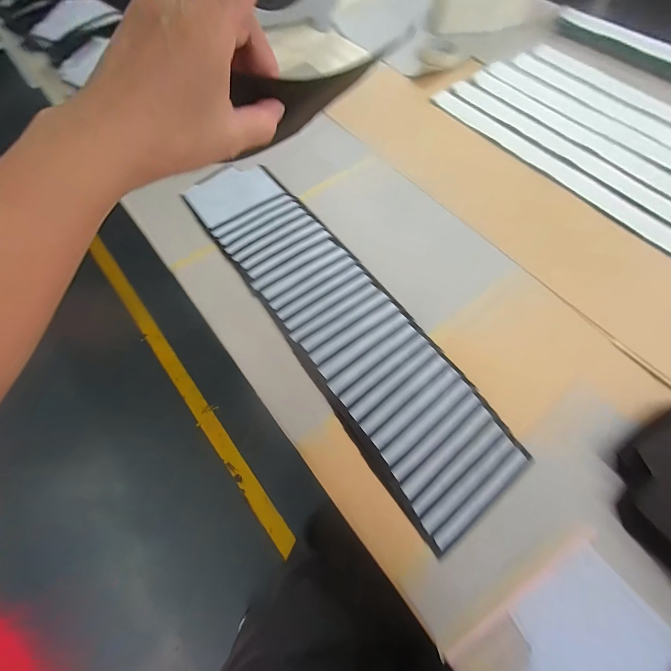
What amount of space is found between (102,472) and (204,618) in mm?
531

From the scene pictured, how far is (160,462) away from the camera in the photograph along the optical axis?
1.039 meters

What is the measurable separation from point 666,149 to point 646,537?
79.6cm

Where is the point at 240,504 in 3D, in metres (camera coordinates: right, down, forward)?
(-0.318, 0.566, 1.023)

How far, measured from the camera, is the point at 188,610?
35.22 inches

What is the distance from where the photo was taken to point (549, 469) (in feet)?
1.268

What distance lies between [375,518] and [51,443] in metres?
1.041

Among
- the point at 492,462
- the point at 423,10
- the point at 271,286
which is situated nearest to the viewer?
the point at 492,462

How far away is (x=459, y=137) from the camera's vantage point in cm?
69.3

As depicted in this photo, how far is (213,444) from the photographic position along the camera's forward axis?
1.081 m

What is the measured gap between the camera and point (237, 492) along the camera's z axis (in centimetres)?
103.3

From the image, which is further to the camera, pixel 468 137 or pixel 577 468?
pixel 468 137

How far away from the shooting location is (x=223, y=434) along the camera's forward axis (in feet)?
3.632

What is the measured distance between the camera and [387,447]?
38.7 cm

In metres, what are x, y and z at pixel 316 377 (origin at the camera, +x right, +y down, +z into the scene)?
(-0.026, 0.059, 0.425)

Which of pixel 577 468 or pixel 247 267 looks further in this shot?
pixel 247 267

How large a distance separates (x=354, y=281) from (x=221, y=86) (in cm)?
34.6

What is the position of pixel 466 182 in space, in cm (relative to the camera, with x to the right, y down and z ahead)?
(30.9, -35.9, 71.5)

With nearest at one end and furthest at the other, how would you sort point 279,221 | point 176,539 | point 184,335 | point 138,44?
point 138,44 → point 279,221 → point 176,539 → point 184,335

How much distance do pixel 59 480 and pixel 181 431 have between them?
334 mm

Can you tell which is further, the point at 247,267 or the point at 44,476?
the point at 44,476

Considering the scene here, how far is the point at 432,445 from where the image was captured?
389mm

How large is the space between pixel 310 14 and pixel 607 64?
75.5 centimetres
